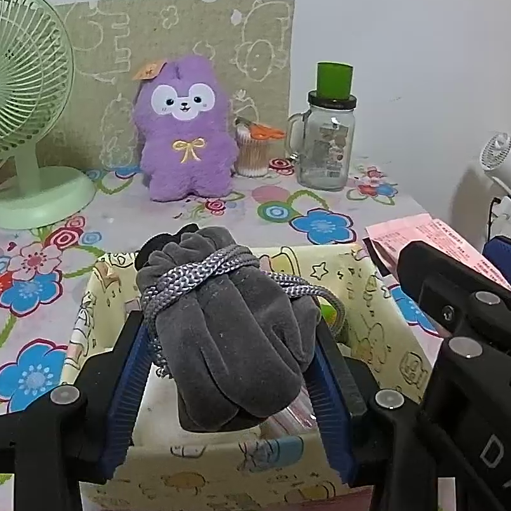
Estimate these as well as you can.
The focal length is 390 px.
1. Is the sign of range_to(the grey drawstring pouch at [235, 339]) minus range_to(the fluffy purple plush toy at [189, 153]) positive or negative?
Negative
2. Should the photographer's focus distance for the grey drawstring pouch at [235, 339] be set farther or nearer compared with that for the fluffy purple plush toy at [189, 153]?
Nearer
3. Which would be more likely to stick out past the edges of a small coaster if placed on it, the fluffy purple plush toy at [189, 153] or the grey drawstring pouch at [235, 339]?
The fluffy purple plush toy
